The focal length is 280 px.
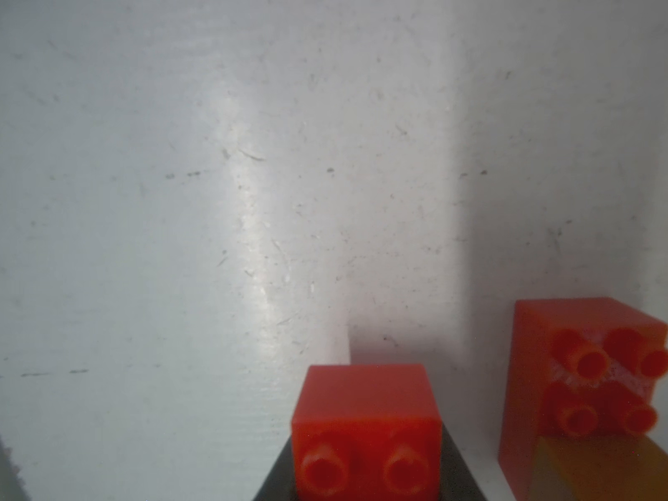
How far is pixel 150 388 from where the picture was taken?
10.5 centimetres

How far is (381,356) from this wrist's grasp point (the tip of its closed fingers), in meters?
0.021

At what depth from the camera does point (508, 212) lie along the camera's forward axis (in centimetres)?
8.5

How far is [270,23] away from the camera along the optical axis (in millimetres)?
79

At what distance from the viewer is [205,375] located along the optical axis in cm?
10.2

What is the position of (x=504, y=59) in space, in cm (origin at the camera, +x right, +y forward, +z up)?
(4.7, 7.7, 4.9)

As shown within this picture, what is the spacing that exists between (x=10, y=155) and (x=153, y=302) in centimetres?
5.8

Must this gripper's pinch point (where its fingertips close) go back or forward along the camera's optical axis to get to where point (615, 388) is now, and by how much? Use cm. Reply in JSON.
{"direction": "back", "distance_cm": 1.9}

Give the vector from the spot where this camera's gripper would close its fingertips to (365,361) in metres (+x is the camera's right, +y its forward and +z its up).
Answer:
(0.003, 0.006, 0.017)

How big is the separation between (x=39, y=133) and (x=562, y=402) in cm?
16.9

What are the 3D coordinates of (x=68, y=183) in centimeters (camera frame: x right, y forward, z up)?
(-8.3, 9.1, 1.9)

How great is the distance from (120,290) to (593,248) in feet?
0.510

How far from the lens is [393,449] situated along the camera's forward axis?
0.195 feet

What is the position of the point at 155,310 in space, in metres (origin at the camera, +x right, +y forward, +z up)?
(-0.061, 0.098, -0.020)

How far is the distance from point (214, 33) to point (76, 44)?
39 mm

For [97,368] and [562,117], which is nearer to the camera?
[562,117]

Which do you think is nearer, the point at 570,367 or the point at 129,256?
the point at 570,367

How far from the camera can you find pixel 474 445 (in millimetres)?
103

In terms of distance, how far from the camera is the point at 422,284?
9.1 centimetres

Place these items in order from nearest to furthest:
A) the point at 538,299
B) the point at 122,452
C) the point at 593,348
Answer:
1. the point at 593,348
2. the point at 538,299
3. the point at 122,452

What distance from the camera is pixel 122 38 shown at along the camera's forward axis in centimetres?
8.2

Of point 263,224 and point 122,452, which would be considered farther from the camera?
point 122,452

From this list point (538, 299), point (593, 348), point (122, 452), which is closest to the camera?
point (593, 348)

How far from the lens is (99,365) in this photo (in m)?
0.103

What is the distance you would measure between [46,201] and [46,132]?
0.77 inches

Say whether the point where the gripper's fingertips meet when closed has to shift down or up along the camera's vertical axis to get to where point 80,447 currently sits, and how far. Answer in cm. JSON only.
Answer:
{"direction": "down", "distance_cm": 1.9}

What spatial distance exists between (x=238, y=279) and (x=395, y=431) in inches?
2.50
